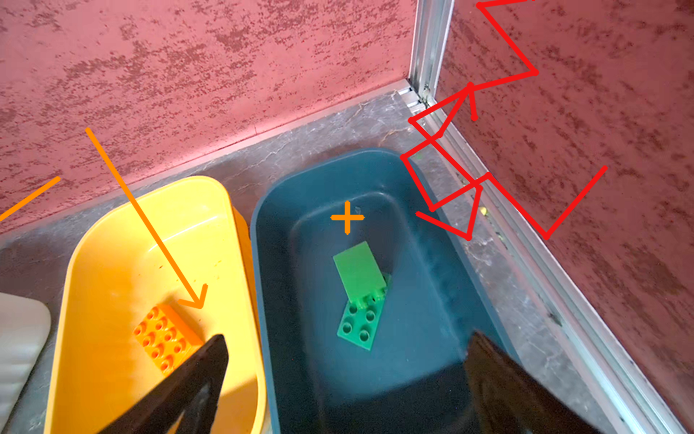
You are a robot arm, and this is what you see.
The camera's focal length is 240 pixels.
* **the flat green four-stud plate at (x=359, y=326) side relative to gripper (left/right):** right
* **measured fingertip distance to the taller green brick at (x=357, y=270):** 10.7 cm
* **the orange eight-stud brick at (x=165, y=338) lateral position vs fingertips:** left 16.6 cm
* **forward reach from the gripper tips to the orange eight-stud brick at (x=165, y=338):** 9.6 cm
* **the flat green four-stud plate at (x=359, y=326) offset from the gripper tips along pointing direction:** 8.8 cm
